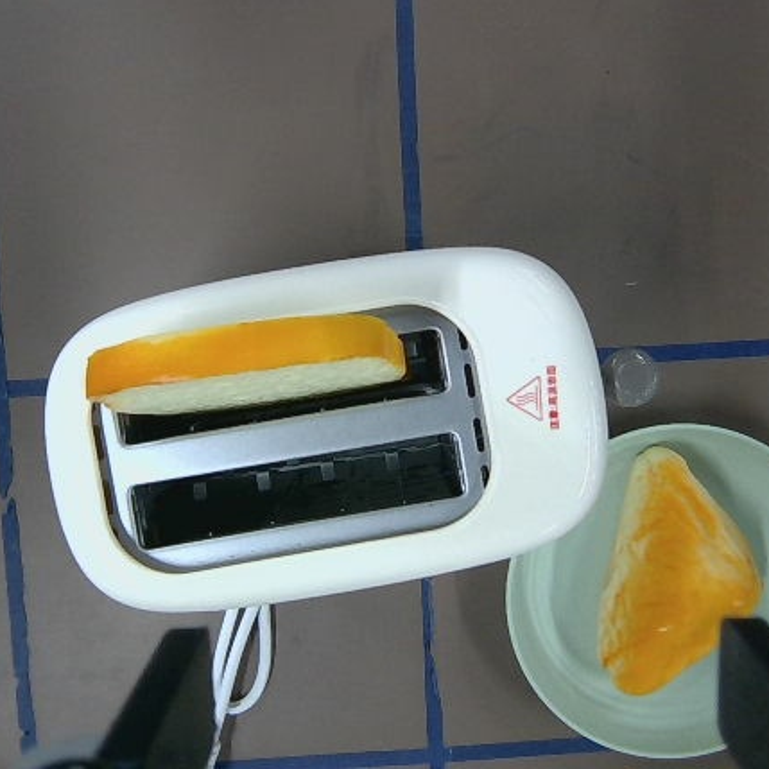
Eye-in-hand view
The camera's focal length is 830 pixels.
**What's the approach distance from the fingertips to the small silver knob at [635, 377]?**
About 19.4 centimeters.

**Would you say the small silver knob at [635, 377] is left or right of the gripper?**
Right!

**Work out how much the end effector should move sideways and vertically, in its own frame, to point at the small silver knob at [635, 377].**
8.8 centimeters to the right / 2.4 centimeters up.

